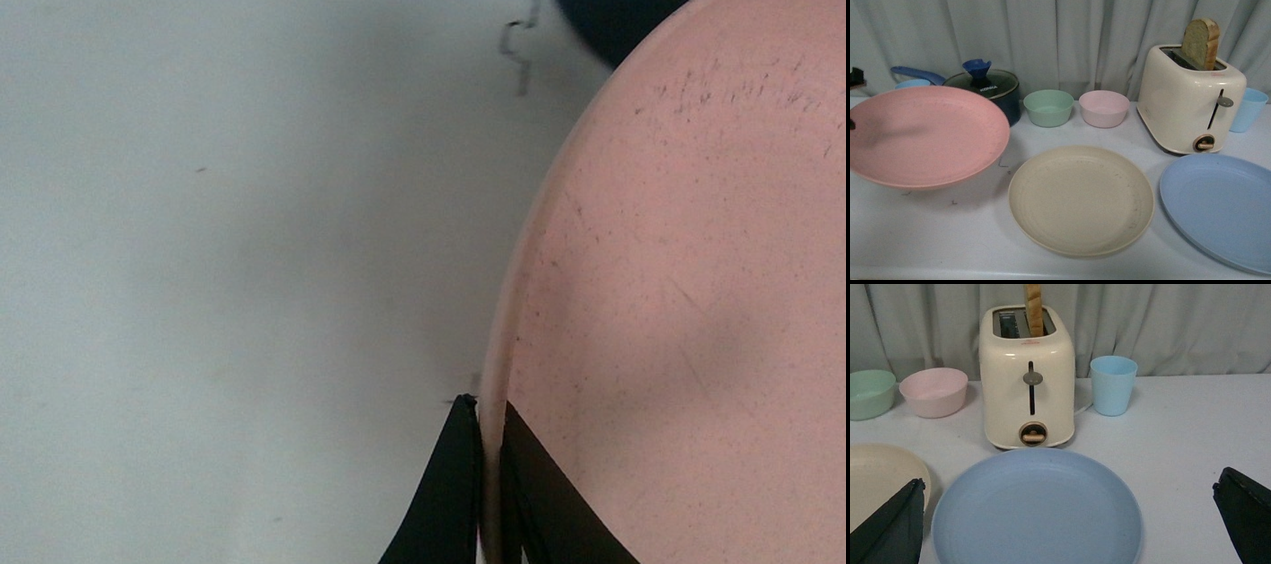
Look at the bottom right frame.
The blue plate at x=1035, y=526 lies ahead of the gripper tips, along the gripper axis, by 0.20 m.
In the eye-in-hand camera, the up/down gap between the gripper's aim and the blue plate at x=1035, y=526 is 0.25 m down.
